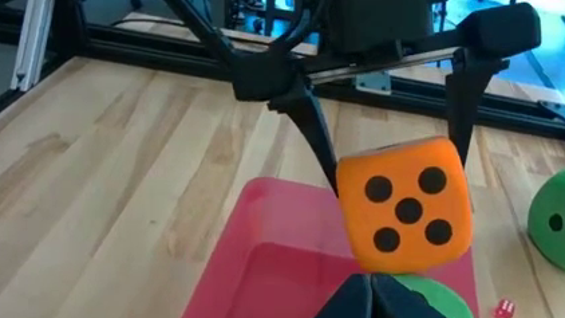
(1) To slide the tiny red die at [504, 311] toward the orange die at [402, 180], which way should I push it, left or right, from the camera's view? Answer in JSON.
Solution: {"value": "left"}
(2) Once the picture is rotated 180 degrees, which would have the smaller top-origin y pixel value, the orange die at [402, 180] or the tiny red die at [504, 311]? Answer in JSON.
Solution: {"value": "the tiny red die"}
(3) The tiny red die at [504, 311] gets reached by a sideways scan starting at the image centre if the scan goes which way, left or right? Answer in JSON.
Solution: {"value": "right"}
